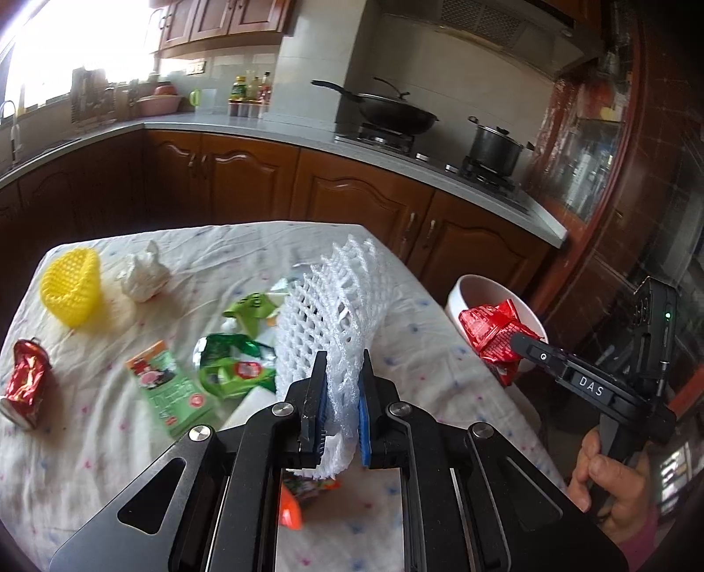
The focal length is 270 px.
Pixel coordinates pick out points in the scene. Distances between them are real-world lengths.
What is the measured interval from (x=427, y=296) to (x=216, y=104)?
1643 mm

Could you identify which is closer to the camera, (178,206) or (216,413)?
(216,413)

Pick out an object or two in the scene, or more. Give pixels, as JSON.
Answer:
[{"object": "tabletop", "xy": [110, 440]}, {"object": "white foam net", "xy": [328, 317]}]

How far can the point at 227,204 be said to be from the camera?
1.023m

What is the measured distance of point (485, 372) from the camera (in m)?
0.314

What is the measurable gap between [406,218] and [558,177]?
0.789 m

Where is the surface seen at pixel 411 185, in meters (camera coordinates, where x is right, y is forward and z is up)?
(0.223, 0.771, 0.319)

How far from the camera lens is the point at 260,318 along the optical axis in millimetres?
241

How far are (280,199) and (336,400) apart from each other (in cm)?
94.3

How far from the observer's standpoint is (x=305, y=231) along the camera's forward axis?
478 millimetres

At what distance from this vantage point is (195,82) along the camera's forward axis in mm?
1214

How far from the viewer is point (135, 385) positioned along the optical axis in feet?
0.657

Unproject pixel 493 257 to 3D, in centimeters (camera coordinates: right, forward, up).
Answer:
(52.4, 80.8, 10.6)

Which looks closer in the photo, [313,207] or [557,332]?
[557,332]

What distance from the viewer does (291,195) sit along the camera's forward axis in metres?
0.918

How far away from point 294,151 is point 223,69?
1.088m

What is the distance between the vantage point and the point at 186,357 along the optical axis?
244 millimetres

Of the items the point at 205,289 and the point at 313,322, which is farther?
the point at 205,289
